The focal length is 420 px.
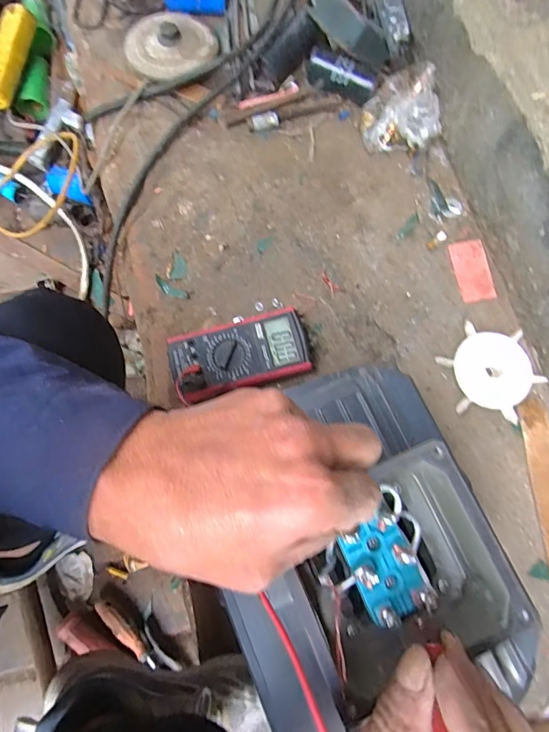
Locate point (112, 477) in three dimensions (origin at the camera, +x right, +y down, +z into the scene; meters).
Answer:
(-0.066, 0.046, 0.173)

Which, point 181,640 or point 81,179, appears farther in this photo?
point 81,179

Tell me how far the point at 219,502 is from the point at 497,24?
2.188 ft

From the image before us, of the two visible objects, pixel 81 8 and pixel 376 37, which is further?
pixel 81 8

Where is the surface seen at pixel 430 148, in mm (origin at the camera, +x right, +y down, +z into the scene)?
(241, -335, 654)

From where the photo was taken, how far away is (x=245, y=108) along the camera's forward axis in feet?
2.231

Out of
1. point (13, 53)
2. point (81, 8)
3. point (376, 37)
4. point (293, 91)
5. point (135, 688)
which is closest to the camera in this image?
point (135, 688)

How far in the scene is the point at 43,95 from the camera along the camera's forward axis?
886 millimetres

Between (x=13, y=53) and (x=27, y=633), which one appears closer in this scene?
(x=27, y=633)

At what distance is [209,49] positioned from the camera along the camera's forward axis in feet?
2.259

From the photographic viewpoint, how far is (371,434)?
0.707 ft

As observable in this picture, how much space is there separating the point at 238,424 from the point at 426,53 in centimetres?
70.3

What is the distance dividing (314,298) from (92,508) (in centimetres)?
47.8

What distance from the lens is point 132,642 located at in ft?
2.061

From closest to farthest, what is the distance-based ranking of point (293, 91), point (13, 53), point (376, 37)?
point (376, 37)
point (293, 91)
point (13, 53)

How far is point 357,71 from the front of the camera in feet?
2.110

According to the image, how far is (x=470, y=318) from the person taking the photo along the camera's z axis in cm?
59.8

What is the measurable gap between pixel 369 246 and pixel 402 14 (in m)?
0.319

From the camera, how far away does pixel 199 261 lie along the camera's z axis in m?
0.634

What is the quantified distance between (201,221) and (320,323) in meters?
0.244

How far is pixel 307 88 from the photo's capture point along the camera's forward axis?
67.5cm

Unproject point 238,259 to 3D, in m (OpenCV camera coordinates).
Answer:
(-0.054, -0.159, 0.630)

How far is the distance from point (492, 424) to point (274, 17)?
67.5 cm
